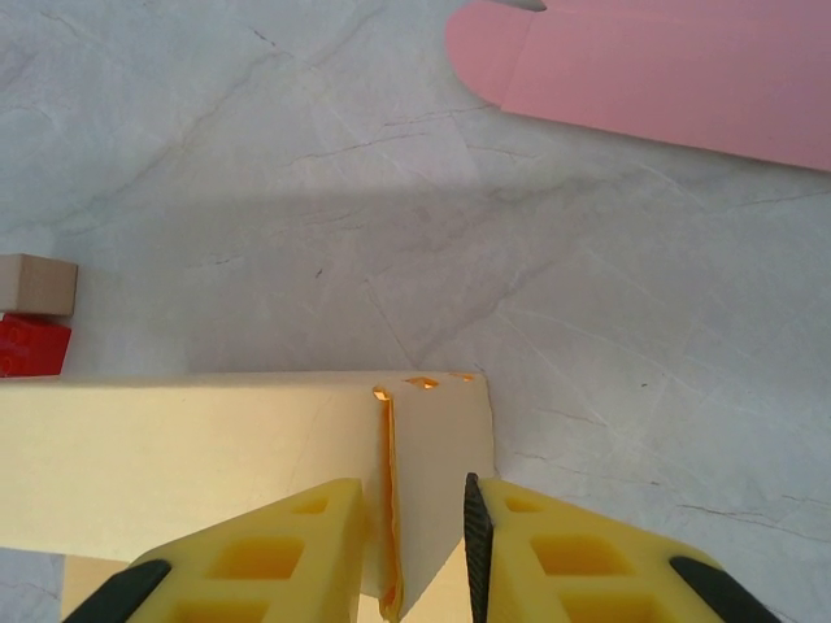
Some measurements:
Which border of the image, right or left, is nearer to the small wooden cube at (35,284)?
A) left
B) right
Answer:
A
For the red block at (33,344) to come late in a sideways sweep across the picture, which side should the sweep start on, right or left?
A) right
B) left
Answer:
A
